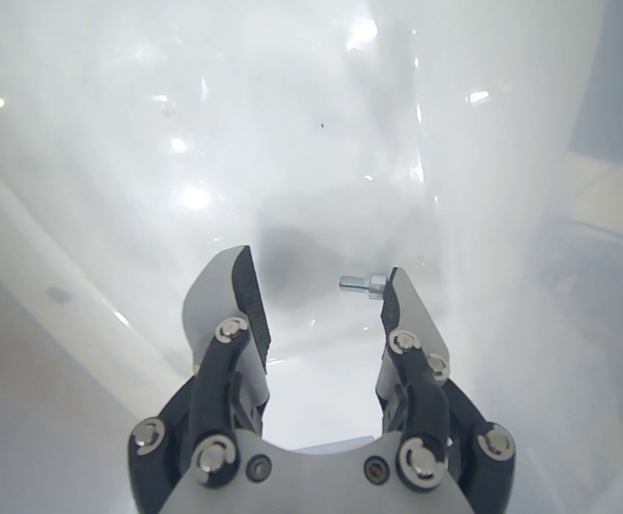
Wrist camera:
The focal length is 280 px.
<question>Which would the camera see as farther away: the point at x=208, y=427 or the small silver bolt at x=361, y=282?</question>
<answer>the small silver bolt at x=361, y=282</answer>
<question>Camera-to-point at x=400, y=138 range?</question>
<answer>about 3.9 inches</answer>
<question>Tell me how far into the scene the point at x=363, y=6 sits, measured from the camera.</question>
<answer>about 3.2 inches</answer>
